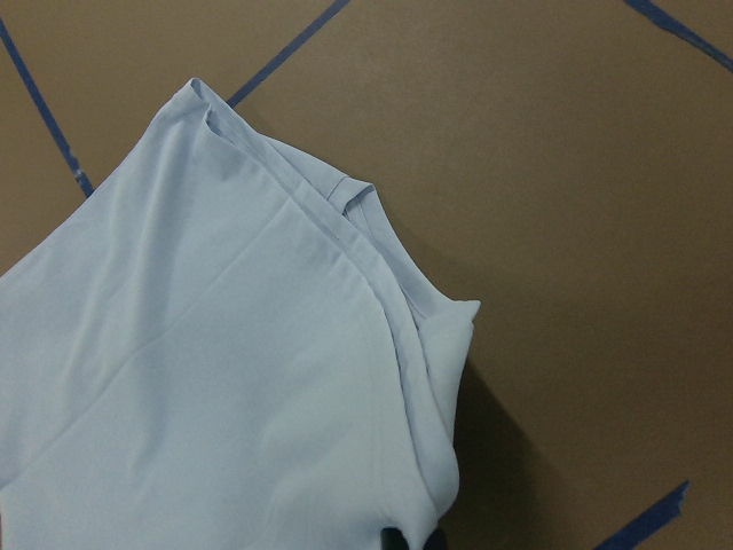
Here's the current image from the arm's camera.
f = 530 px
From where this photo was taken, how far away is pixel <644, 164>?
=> Around 31.4 cm
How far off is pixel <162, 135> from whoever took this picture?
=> Around 44.2 cm
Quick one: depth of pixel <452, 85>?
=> Around 36.8 cm
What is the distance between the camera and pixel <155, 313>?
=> Around 40.2 cm
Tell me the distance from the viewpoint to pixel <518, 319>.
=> Around 31.6 cm
